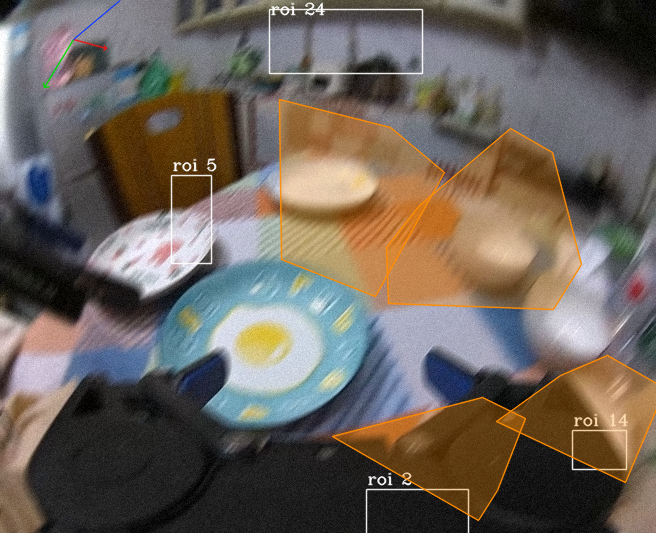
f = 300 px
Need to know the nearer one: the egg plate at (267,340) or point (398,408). Point (398,408)
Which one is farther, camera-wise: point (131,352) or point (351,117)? Point (351,117)
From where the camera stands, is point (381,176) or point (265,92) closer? Point (381,176)
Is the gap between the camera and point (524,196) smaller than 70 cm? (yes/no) No
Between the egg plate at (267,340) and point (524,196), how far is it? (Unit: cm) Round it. 131 cm
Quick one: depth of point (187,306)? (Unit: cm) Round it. 31 cm
